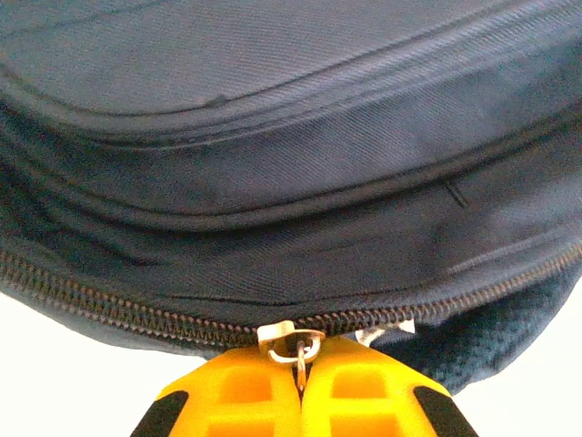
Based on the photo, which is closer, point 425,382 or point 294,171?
point 425,382

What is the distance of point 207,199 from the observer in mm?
106

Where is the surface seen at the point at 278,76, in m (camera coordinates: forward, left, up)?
(0.101, 0.004, 0.041)

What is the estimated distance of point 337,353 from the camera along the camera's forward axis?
76mm

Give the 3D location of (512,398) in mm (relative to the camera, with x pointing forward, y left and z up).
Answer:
(201, -125, -103)

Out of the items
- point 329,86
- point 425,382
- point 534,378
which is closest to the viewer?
point 425,382

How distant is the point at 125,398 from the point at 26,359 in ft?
0.130

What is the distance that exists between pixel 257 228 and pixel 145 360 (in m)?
0.084

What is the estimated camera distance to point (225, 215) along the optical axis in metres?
0.106

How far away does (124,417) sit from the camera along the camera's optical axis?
0.144 m

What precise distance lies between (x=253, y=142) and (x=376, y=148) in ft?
0.127

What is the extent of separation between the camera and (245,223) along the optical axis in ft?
0.346

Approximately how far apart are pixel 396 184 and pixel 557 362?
18.5 centimetres

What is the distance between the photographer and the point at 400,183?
114 mm

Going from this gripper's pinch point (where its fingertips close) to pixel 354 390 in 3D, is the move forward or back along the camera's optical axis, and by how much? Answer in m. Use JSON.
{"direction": "back", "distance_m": 0.022}

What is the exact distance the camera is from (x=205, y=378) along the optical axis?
2.69 inches

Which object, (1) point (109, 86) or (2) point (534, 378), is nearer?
(1) point (109, 86)

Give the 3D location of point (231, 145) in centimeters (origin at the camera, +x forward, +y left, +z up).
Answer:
(10.5, 1.9, 2.2)

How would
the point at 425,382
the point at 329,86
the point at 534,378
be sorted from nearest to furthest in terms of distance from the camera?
the point at 425,382, the point at 329,86, the point at 534,378

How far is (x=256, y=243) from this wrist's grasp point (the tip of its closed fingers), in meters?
0.033

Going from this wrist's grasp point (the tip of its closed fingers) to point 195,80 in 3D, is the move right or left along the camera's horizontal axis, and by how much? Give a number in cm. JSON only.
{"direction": "left", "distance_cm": 3.1}

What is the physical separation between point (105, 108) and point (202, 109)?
0.095 ft

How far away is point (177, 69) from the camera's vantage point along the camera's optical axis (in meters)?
0.105

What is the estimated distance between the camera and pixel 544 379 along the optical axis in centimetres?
20.7

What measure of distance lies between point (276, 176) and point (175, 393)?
65 millimetres

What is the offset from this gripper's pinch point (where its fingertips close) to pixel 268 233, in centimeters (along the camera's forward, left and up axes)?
(1.4, 0.9, 3.0)
